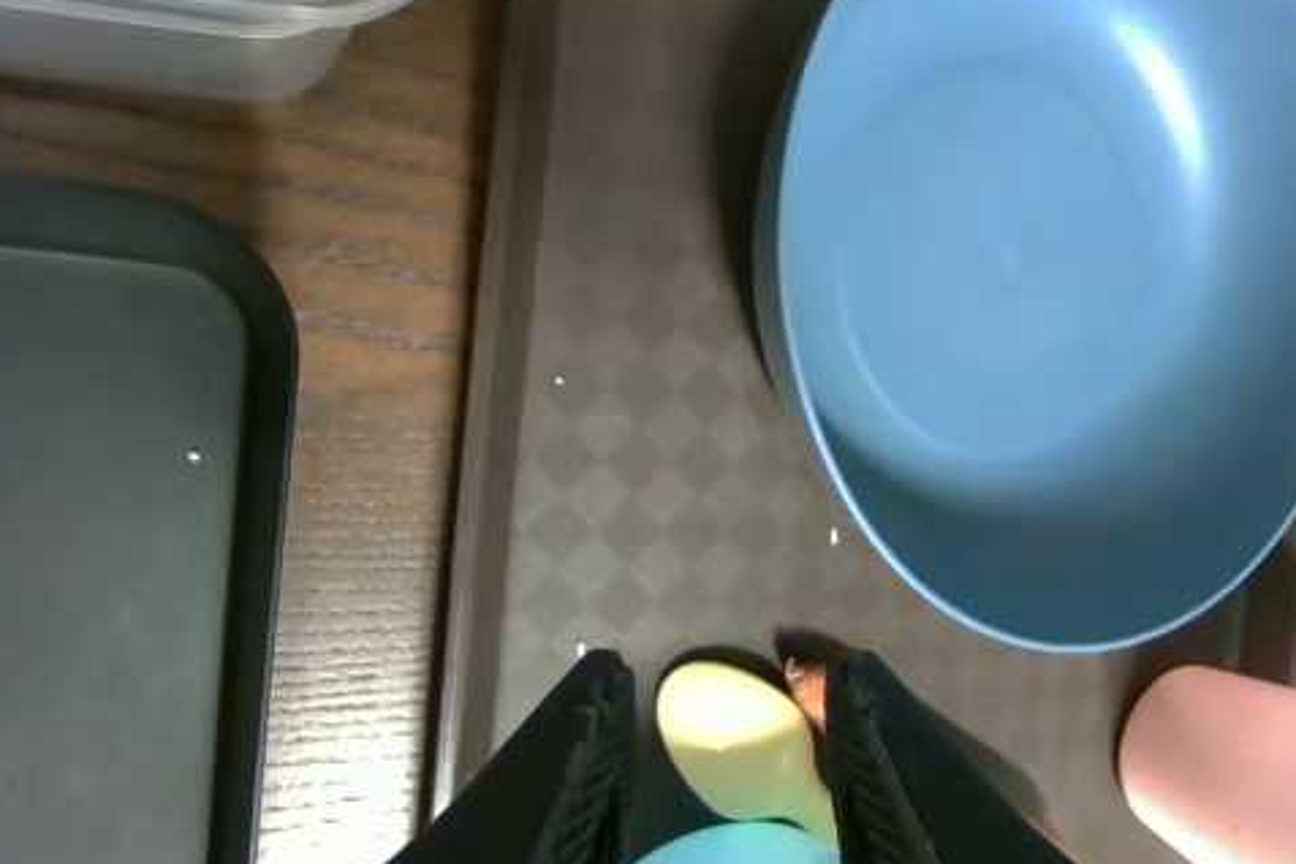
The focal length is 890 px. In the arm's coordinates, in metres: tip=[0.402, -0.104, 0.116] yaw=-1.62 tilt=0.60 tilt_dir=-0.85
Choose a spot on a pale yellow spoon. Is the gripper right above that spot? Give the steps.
Pale yellow spoon: at (732, 724)
Where the gripper would land: (486, 504)
Offset right in the picture: about 0.060 m
Offset up in the picture: about -0.060 m
Picture right, in the arm's axes = (cos(yaw), sin(yaw)) = (cos(-1.62), sin(-1.62)) = (-0.049, -0.999)
Picture up, in the arm's axes = (-sin(yaw), cos(yaw)) = (0.999, -0.049)
Move = offset right * picture right + offset up * picture up = 0.060 * (-0.049, -0.999) + (-0.060) * (0.999, -0.049) = (-0.063, -0.057) m
Target = tip + move = (0.402, -0.104) + (-0.063, -0.057) = (0.339, -0.161) m
Length of the move = sqrt((-0.063)^2 + (-0.057)^2) = 0.085 m
Lined up (within 0.02 m)? 0.085 >= 0.02, so no
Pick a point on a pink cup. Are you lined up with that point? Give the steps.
Pink cup: at (1289, 781)
Where the gripper would land: (486, 504)
Offset right in the picture: about 0.206 m
Offset up in the picture: about -0.082 m
Picture right, in the arm's axes = (cos(yaw), sin(yaw)) = (cos(-1.62), sin(-1.62)) = (-0.049, -0.999)
Picture up, in the arm's axes = (-sin(yaw), cos(yaw)) = (0.999, -0.049)
Move = offset right * picture right + offset up * picture up = 0.206 * (-0.049, -0.999) + (-0.082) * (0.999, -0.049) = (-0.092, -0.202) m
Target = tip + move = (0.402, -0.104) + (-0.092, -0.202) = (0.310, -0.306) m
Length of the move = sqrt((-0.092)^2 + (-0.202)^2) = 0.222 m
Lined up (within 0.02 m)? 0.222 >= 0.02, so no
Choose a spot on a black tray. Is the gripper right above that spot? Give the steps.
Black tray: at (69, 487)
Where the gripper would land: (486, 504)
Offset right in the picture: about -0.080 m
Offset up in the picture: about 0.008 m
Picture right, in the arm's axes = (cos(yaw), sin(yaw)) = (cos(-1.62), sin(-1.62)) = (-0.049, -0.999)
Picture up, in the arm's axes = (-sin(yaw), cos(yaw)) = (0.999, -0.049)
Move = offset right * picture right + offset up * picture up = -0.080 * (-0.049, -0.999) + 0.008 * (0.999, -0.049) = (0.012, 0.080) m
Target = tip + move = (0.402, -0.104) + (0.012, 0.080) = (0.414, -0.024) m
Length of the move = sqrt(0.012^2 + 0.080^2) = 0.081 m
Lined up (within 0.02 m)? 0.081 >= 0.02, so no
